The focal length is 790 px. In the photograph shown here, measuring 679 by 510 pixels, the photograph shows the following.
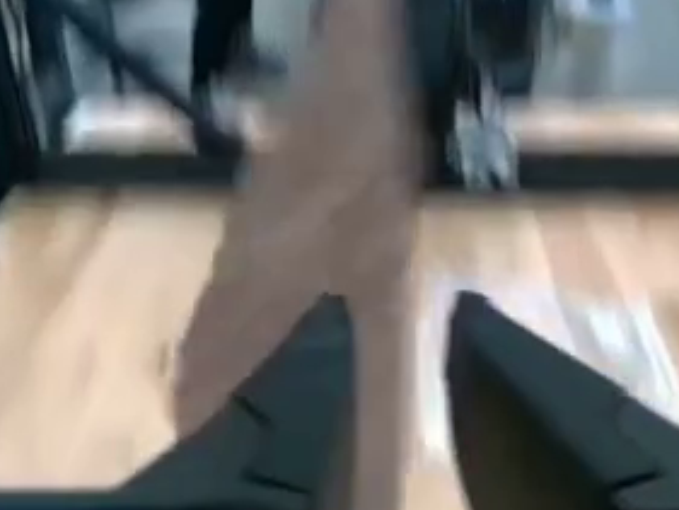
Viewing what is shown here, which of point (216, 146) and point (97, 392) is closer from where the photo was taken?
point (97, 392)

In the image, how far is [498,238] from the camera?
0.617m

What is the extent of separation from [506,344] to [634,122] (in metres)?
0.744

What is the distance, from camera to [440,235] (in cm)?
62.2

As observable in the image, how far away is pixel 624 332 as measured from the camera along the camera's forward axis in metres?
0.518

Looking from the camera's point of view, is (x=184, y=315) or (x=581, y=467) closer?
(x=581, y=467)

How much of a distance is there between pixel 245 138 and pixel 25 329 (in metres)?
0.240

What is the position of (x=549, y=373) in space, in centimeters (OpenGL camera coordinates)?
(2.1, -1.2, -8.1)

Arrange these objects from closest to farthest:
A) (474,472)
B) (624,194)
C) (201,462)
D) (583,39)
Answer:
(201,462)
(474,472)
(624,194)
(583,39)

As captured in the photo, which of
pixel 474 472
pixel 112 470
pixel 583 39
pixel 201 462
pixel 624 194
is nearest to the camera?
pixel 201 462

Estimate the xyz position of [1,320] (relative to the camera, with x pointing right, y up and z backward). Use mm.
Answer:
(-235, -45, -542)

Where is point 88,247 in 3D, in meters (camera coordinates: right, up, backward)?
(-0.198, 0.006, -0.615)

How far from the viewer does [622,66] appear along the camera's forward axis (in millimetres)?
2873

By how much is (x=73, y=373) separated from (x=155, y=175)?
0.235m

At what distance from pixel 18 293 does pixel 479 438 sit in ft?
1.765

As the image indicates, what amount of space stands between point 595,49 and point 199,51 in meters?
1.544

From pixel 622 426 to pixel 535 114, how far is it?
0.761 meters

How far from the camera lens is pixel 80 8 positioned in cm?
60.6

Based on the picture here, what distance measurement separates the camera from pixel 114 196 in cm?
67.8

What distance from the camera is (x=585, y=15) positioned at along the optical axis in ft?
11.032

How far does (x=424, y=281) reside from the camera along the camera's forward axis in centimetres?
57.1

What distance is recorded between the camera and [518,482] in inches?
3.17

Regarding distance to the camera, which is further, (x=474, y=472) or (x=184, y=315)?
(x=184, y=315)
